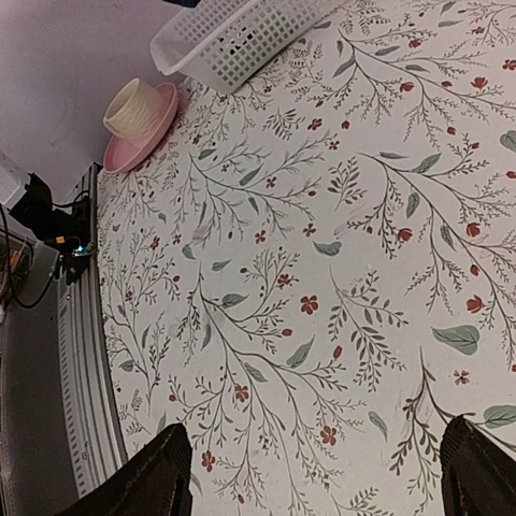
distance gripper fingertips→the floral table cover at (382, 242)?
207 mm.
